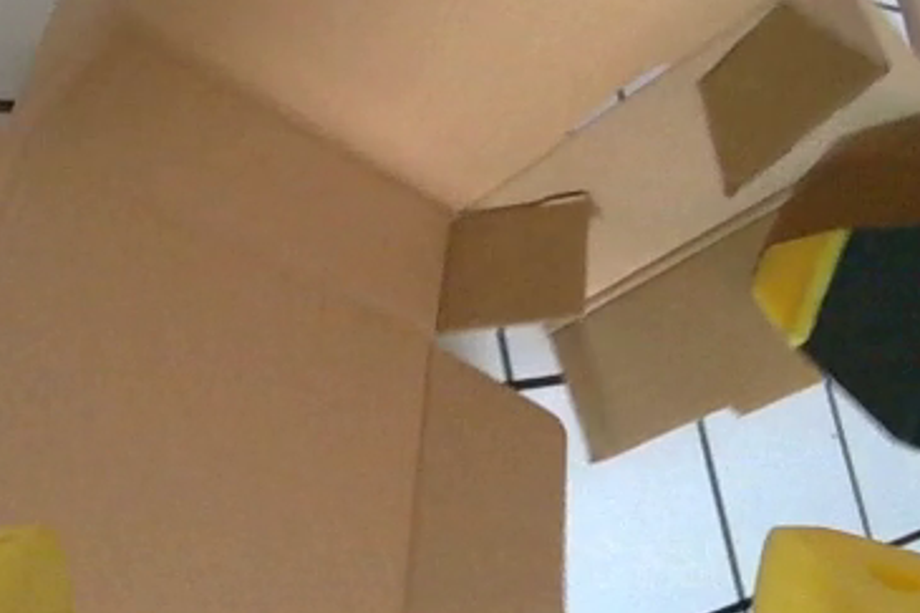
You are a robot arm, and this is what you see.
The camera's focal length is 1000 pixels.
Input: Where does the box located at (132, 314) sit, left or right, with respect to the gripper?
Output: left
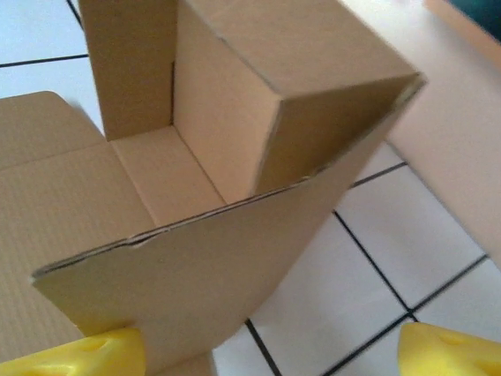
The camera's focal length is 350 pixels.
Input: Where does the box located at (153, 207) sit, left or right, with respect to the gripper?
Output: left
